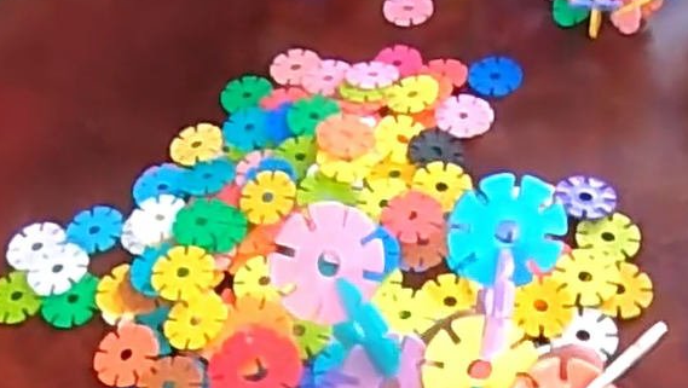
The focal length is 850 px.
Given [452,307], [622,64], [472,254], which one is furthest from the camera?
[622,64]

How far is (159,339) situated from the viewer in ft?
1.369

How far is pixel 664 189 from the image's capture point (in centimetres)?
44.9

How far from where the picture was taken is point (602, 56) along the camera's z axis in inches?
20.28

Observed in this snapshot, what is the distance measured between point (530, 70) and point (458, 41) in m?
0.050

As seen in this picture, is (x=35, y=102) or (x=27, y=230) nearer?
(x=27, y=230)

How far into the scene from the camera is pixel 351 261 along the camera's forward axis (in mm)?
226

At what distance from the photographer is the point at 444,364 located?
0.238 meters

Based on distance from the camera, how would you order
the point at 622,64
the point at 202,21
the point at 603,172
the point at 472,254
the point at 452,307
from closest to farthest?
1. the point at 472,254
2. the point at 452,307
3. the point at 603,172
4. the point at 622,64
5. the point at 202,21

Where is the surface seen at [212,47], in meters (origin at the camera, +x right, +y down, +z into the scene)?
(-0.086, -0.096, 0.561)

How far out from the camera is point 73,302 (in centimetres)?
44.4

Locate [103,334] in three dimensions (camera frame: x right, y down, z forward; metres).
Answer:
(-0.121, 0.071, 0.427)

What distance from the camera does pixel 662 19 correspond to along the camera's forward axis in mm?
525

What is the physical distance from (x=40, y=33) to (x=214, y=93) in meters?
0.148

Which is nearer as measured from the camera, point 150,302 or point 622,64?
point 150,302

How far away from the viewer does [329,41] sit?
54.8cm

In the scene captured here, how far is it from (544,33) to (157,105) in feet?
0.805

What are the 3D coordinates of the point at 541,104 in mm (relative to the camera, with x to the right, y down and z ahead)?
(116, -53, 496)

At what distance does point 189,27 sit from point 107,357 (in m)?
0.251

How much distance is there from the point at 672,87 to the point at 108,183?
0.337 meters

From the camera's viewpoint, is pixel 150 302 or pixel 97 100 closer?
pixel 150 302

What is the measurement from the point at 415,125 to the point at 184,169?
135 mm

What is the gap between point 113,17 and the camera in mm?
591
